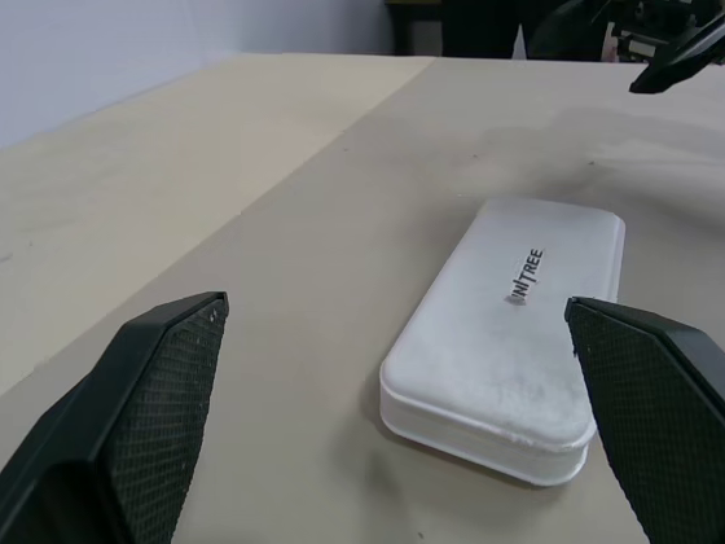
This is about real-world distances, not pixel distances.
The estimated distance from the point at (458, 465) to the point at (644, 486) is 11.5 cm.
The segment joining the point at (712, 43) and the point at (149, 501) has a length of 34.5 cm.
Comparing the point at (690, 534) and the point at (712, 43), the smaller distance from the camera belongs to the point at (690, 534).
The distance between the lens and the point at (458, 465) is 18.3 cm.
